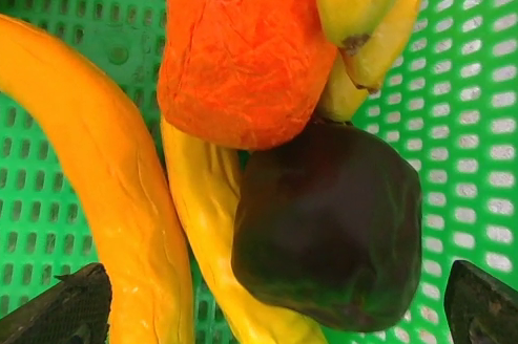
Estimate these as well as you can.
**The dark purple fruit located at (334, 223) on the left side of the tool? (yes/no)**
no

**For the fingertips to meet the wrinkled orange fruit located at (240, 35), what sideways, vertical and forward/back shift is required (inches)?**
0.3 left, 2.1 up and 0.7 forward

